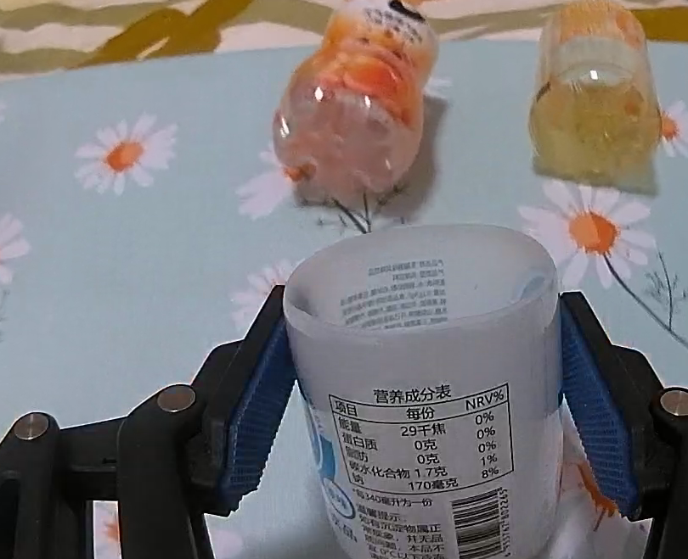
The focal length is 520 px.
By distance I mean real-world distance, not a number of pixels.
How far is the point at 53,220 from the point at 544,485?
0.231 meters

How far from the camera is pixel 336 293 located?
110 millimetres

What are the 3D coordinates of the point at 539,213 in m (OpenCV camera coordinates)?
(0.082, -0.027, 0.208)

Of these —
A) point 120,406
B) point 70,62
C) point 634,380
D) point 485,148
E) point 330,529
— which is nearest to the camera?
point 634,380

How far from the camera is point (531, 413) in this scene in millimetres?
88

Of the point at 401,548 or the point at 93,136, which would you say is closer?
the point at 401,548

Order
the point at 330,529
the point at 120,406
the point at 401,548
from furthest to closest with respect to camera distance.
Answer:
the point at 120,406 > the point at 330,529 > the point at 401,548

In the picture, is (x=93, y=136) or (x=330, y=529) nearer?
(x=330, y=529)

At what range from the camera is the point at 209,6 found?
0.664m

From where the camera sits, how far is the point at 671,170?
215 millimetres

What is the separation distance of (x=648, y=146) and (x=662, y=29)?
35.2 centimetres

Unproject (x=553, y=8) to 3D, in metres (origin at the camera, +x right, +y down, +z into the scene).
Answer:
(0.287, -0.372, 0.611)

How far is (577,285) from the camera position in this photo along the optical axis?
18.6 cm

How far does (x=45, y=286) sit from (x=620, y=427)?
0.218 meters

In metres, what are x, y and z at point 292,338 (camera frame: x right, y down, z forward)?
(-0.009, 0.011, 0.094)

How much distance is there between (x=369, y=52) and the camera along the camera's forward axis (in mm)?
187

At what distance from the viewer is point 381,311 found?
11.1 centimetres

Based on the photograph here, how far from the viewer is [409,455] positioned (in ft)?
0.282

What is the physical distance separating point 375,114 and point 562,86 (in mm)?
78

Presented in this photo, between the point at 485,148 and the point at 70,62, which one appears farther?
the point at 70,62

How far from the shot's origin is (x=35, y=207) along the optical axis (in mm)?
231

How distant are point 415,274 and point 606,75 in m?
0.137

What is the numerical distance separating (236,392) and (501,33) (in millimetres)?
493
